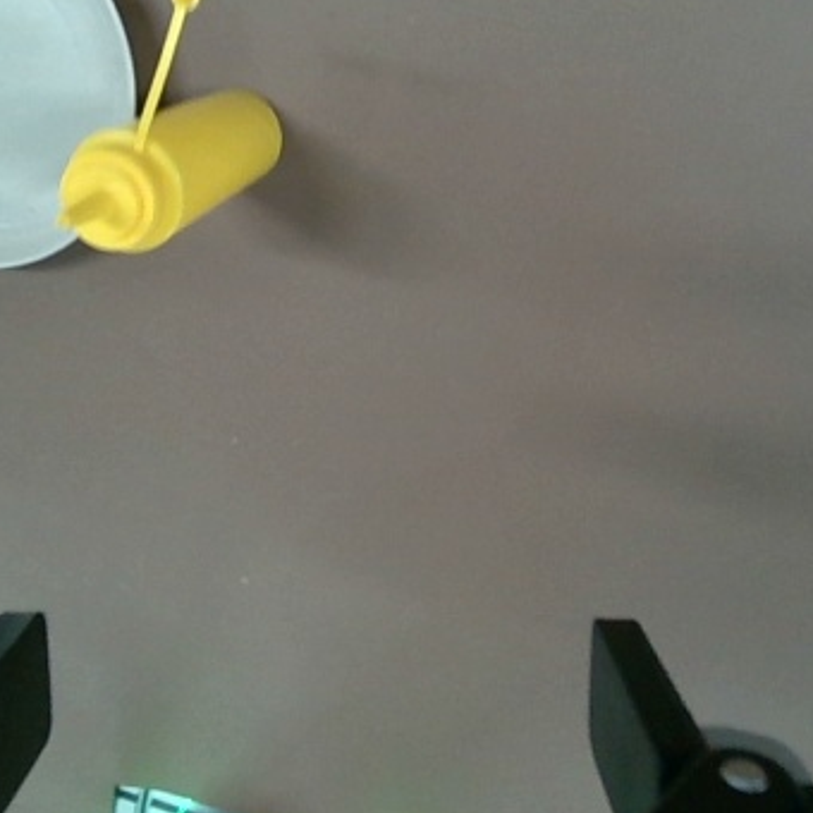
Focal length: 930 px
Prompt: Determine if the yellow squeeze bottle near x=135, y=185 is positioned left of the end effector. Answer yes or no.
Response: yes

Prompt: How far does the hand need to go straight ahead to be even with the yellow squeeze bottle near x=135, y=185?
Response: 18.0 centimetres

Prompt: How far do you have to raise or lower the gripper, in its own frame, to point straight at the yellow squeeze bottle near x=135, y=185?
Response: up: 8.2 centimetres

